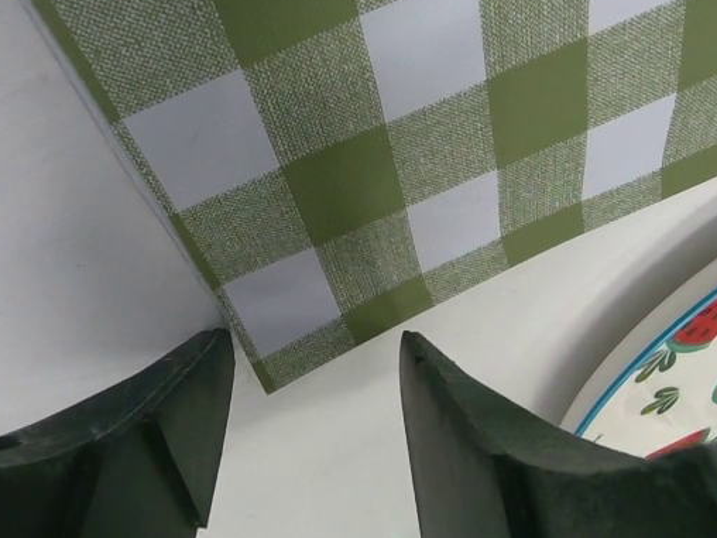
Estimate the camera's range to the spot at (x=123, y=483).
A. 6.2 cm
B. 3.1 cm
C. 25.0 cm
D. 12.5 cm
A

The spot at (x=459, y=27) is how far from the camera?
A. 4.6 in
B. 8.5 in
A

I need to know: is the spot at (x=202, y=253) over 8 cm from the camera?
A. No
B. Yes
B

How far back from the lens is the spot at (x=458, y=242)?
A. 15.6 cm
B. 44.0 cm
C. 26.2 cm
A

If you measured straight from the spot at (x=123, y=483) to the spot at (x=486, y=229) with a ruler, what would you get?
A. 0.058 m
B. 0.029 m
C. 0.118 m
C

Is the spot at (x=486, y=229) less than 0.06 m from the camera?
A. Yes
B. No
B

